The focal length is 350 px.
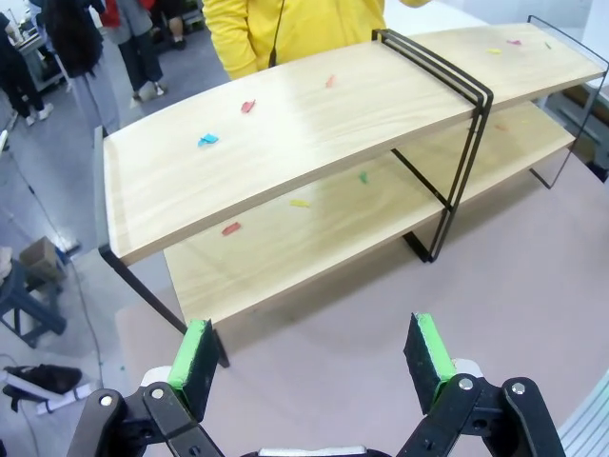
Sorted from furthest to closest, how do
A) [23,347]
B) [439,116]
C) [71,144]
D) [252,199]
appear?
[71,144] → [23,347] → [439,116] → [252,199]

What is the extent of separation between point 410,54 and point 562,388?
59.9cm

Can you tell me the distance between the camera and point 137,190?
30.0cm

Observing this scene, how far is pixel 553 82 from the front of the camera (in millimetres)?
370

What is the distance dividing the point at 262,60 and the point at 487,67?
577mm

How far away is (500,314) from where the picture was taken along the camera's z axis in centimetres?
53.7

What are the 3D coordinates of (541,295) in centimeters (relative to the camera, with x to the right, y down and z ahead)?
(45.4, 11.8, 54.4)

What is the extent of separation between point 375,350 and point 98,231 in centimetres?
44.3

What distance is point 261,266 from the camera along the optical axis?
456mm

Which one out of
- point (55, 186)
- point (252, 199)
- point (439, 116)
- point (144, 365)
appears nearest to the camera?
point (252, 199)

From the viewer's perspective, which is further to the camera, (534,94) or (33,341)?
(33,341)

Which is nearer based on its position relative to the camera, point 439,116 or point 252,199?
point 252,199

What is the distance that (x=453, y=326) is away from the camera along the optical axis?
54.0 centimetres

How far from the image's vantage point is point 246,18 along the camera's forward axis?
72.7cm

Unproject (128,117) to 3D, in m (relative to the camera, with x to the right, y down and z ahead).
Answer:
(-1.562, -1.032, 2.685)

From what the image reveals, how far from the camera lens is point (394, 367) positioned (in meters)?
0.51

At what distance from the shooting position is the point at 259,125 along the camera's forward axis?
33.7 cm

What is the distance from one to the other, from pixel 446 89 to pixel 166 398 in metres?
0.41

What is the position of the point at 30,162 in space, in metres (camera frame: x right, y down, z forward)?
(-2.667, -0.695, 2.563)

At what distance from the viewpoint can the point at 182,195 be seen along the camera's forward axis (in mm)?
290

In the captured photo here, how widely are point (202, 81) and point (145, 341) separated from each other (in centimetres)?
288.3

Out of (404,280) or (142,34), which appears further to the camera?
(142,34)

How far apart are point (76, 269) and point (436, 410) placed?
216.6 cm
